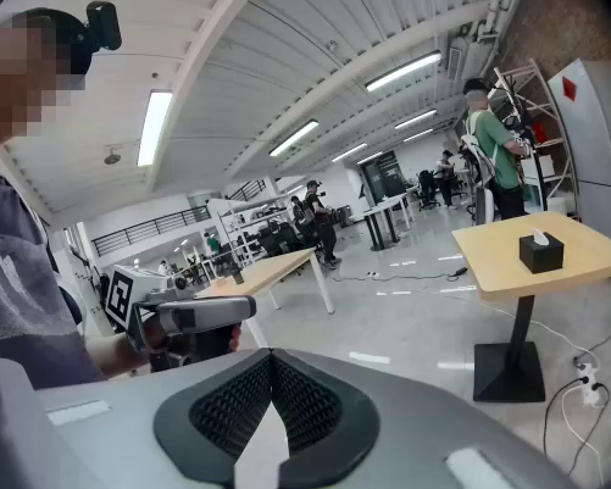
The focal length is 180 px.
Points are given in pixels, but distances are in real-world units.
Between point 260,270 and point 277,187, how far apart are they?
3624 millimetres

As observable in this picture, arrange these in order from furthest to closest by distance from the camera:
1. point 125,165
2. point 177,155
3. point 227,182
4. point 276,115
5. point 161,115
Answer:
point 227,182 > point 276,115 > point 177,155 > point 125,165 > point 161,115

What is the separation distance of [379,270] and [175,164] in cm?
376.1

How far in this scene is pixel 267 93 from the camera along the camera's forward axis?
216.3cm

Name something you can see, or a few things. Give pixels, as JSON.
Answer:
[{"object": "red diamond sticker", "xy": [570, 90]}, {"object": "grey fridge", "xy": [607, 164]}]

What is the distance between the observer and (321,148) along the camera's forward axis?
4.73 m

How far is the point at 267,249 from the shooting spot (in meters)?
3.81

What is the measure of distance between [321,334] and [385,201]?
3.29 metres

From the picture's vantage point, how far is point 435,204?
5303mm

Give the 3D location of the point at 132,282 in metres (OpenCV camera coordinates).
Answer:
(-0.214, 0.045, 0.164)

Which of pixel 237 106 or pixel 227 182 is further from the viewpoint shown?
pixel 227 182

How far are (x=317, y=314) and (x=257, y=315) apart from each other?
1.01 metres

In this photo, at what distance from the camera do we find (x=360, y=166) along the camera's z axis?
5.62 meters

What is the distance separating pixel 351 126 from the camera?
404.1 centimetres

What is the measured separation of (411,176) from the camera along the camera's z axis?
5.55m

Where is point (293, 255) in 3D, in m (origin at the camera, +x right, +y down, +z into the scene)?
(-0.124, 0.114, 1.897)

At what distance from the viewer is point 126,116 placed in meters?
1.16

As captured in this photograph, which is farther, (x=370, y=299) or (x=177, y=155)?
(x=177, y=155)
